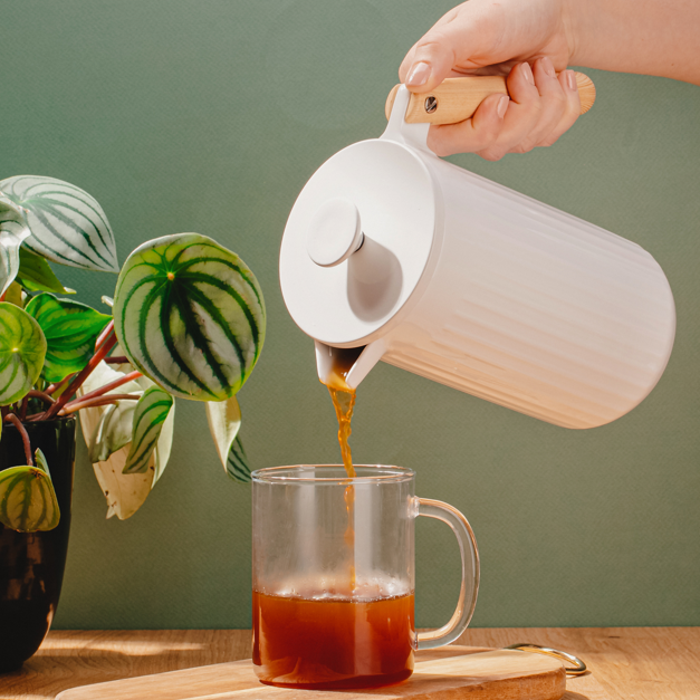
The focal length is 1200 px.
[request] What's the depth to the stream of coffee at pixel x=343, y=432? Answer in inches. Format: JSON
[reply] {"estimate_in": 25.2}
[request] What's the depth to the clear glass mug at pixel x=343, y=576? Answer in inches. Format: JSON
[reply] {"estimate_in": 24.2}
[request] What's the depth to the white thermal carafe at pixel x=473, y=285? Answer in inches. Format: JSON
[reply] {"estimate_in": 22.1}
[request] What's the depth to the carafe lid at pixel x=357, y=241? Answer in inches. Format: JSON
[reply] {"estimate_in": 21.6}
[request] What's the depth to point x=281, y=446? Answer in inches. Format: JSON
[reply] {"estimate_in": 31.6}
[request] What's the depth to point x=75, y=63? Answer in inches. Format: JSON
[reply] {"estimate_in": 31.9}
